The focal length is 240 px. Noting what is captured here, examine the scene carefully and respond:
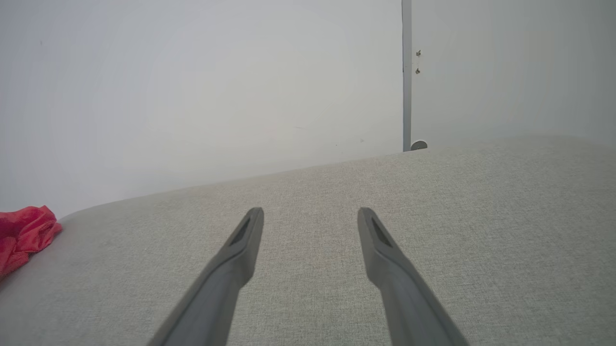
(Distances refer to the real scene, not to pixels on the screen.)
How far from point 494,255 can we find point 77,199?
1.064 metres

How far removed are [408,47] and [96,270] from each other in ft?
2.322

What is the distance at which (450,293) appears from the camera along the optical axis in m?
0.185

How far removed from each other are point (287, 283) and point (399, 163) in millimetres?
258

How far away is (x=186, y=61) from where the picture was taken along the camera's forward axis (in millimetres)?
527

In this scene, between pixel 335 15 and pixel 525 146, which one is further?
pixel 335 15

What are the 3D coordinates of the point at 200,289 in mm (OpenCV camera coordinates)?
(-31, 28, 68)

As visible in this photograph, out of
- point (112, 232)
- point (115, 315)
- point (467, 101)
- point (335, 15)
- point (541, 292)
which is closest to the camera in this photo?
point (541, 292)

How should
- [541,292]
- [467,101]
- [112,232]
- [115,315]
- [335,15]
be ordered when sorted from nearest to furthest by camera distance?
[541,292] < [115,315] < [112,232] < [335,15] < [467,101]

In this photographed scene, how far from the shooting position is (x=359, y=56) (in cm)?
50.6

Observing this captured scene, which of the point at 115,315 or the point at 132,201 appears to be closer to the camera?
the point at 115,315

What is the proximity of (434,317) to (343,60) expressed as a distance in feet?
1.813

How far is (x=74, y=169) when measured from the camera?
69.3 centimetres

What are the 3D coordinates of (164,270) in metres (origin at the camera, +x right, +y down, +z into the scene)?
(-0.166, 0.092, 0.274)

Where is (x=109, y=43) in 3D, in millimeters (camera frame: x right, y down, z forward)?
(-446, -333, 513)

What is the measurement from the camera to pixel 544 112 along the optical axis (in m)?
0.575

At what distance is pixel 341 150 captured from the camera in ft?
2.008

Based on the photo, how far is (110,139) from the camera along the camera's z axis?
0.634 metres

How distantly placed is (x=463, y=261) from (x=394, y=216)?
80 millimetres

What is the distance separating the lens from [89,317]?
24.4 centimetres

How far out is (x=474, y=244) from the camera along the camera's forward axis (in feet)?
0.707

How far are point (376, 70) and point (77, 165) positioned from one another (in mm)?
868

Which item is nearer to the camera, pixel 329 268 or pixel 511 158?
pixel 329 268
